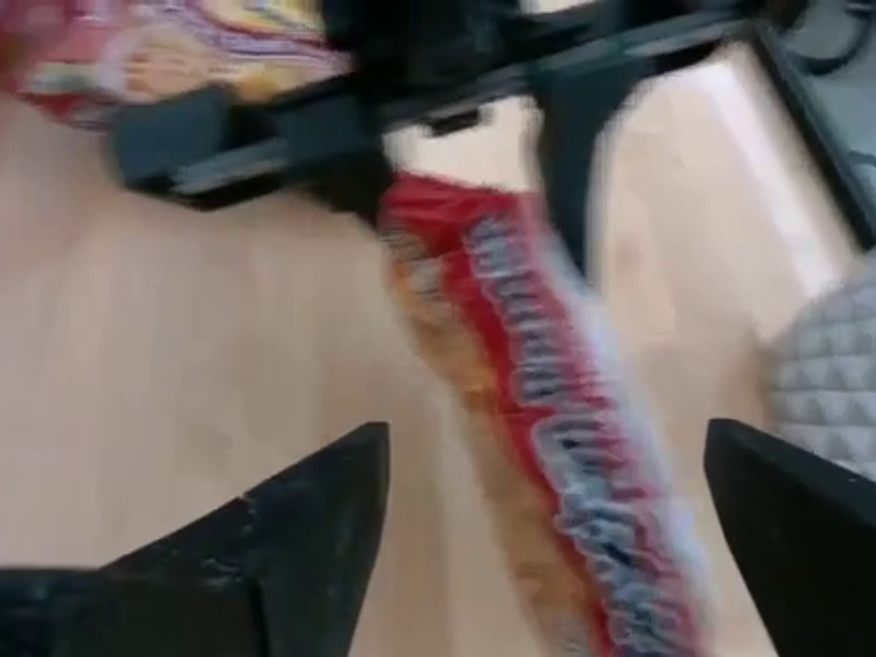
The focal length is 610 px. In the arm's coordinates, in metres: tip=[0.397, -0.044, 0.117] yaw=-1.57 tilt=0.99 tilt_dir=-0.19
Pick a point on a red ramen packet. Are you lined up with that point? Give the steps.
Red ramen packet: at (541, 431)
Where the gripper would land if lowered straight down: (535, 456)
Gap right in the picture: about 0.001 m
Gap up in the picture: about 0.004 m
Picture right, in the arm's axes = (cos(yaw), sin(yaw)) = (cos(-1.57), sin(-1.57)) = (0.001, -1.000)
Picture up, in the arm's axes = (-sin(yaw), cos(yaw)) = (1.000, 0.001)
Move = gap right * picture right + gap up * picture up = 0.001 * (0.001, -1.000) + 0.004 * (1.000, 0.001) = (0.004, -0.001) m
New position = tip + move = (0.397, -0.044) + (0.004, -0.001) = (0.401, -0.045) m
Length of the move = sqrt(0.004^2 + (-0.001)^2) = 0.004 m
Lined up (within 0.02 m)? 0.004 < 0.02, so yes
